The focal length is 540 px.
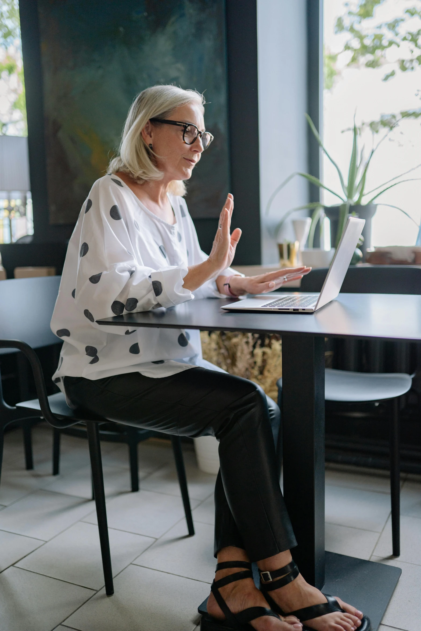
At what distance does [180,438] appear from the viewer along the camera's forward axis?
2.15m

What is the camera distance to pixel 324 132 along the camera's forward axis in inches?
112

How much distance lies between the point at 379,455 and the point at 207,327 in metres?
1.54

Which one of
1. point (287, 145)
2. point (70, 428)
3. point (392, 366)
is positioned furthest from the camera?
point (287, 145)

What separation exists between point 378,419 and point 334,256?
1286 millimetres

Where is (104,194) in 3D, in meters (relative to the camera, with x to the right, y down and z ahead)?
(-0.28, -0.32, 1.42)

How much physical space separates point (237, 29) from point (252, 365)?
1482 millimetres

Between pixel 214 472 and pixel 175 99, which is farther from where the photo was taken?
pixel 214 472

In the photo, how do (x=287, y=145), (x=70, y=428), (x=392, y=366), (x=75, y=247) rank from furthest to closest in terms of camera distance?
(x=287, y=145)
(x=392, y=366)
(x=70, y=428)
(x=75, y=247)

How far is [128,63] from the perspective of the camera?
2643 mm

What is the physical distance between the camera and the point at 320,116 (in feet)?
9.29

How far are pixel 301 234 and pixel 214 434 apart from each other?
5.02ft

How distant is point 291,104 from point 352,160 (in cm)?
50

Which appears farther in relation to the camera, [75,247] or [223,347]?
[223,347]

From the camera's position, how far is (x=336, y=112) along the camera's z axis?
2.78m

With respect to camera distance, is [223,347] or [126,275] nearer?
[126,275]

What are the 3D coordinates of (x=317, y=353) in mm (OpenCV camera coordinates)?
(252, 89, 1271)

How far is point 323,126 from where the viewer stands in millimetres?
2842

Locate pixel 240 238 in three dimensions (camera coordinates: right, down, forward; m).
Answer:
(0.14, -0.37, 2.56)

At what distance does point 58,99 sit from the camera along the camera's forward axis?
293 centimetres

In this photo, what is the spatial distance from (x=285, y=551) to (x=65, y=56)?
2.68 metres

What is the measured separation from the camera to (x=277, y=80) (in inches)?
101

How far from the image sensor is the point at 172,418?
1.31 meters
